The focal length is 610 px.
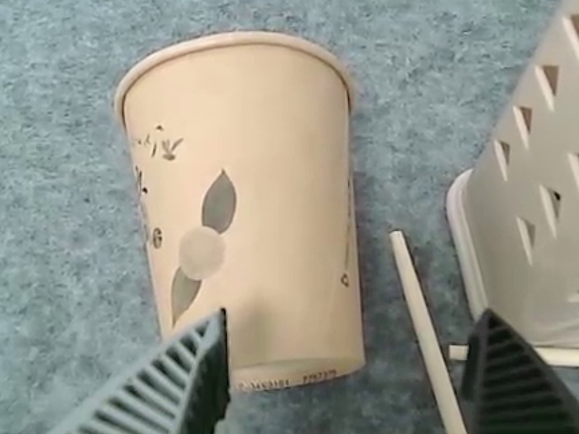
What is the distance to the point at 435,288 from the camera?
226mm

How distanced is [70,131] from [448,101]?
0.15 metres

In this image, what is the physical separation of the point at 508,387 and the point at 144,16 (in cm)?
22.0

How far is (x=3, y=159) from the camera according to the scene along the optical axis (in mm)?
238

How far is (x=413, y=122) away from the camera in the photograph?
0.24m

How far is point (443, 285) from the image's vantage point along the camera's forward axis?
0.743ft

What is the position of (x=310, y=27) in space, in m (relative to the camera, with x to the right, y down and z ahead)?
(0.009, -0.080, 0.259)

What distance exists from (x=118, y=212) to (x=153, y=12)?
0.293 feet

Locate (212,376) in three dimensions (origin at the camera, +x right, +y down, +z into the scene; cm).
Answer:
(-1.5, 3.2, 12.2)

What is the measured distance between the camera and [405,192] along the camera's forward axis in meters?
0.23

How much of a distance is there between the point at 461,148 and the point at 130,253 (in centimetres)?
13.4

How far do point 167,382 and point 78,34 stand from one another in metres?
0.19

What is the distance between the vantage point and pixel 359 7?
262 mm

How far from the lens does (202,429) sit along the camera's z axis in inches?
4.43

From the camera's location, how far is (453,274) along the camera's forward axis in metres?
0.23

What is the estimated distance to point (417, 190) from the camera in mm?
235

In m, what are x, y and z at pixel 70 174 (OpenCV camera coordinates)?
(-0.085, -0.017, 0.237)
